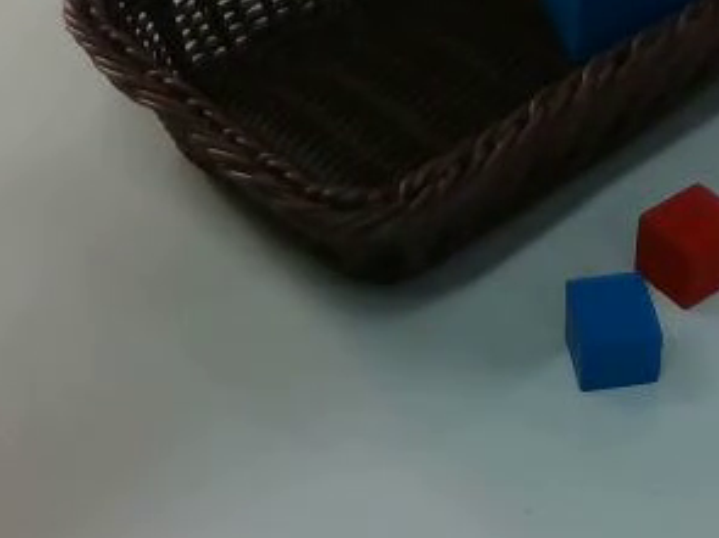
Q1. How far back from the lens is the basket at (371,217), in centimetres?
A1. 49.6

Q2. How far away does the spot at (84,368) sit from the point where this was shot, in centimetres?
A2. 54.0

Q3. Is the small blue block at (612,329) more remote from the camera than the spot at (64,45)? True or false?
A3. False

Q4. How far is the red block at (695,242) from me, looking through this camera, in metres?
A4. 0.531

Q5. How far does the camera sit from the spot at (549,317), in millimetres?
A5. 546

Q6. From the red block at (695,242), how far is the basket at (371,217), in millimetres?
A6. 122

